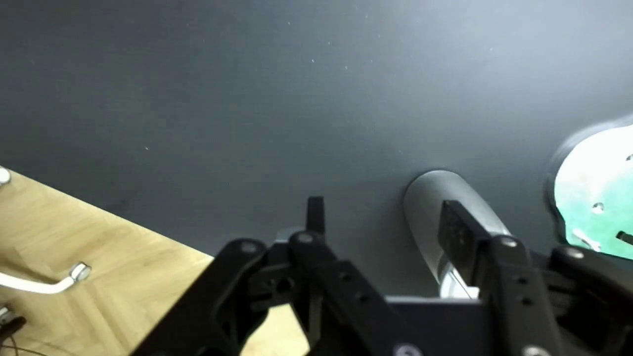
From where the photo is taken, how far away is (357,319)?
3.12 inches

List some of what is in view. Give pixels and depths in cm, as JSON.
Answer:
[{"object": "wooden floor", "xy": [123, 262], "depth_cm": 151.3}]

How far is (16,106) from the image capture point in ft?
1.810

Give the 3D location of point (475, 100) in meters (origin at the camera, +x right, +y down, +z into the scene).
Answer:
(0.206, -0.105, 0.478)

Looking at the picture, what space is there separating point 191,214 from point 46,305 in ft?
5.078

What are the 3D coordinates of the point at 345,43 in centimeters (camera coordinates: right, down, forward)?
(3.6, -17.9, 47.6)

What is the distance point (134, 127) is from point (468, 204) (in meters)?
0.472

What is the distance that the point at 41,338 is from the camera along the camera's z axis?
1.676 metres

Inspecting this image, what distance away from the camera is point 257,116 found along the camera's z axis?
516 mm

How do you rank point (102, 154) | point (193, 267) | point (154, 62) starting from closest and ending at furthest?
point (154, 62) → point (102, 154) → point (193, 267)

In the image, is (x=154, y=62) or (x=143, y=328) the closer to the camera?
(x=154, y=62)

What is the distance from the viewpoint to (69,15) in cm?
50.5

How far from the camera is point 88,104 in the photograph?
1.766 ft

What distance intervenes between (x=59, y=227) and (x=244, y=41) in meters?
1.464

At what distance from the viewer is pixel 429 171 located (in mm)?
510

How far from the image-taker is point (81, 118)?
21.49 inches

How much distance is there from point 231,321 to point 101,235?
1655mm

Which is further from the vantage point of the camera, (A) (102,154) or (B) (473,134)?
(A) (102,154)
